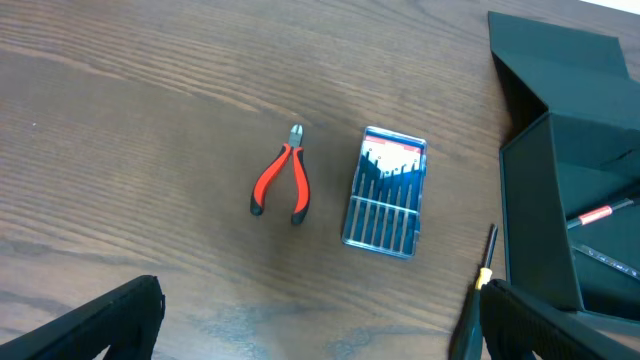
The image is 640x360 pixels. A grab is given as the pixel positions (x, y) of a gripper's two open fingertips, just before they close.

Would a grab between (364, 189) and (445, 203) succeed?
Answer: No

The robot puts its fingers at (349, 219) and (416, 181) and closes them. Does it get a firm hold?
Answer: No

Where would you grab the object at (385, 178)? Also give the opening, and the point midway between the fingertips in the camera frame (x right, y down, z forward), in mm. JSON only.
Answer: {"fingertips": [[344, 180], [427, 199]], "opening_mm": 90, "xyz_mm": [67, 10, 340]}

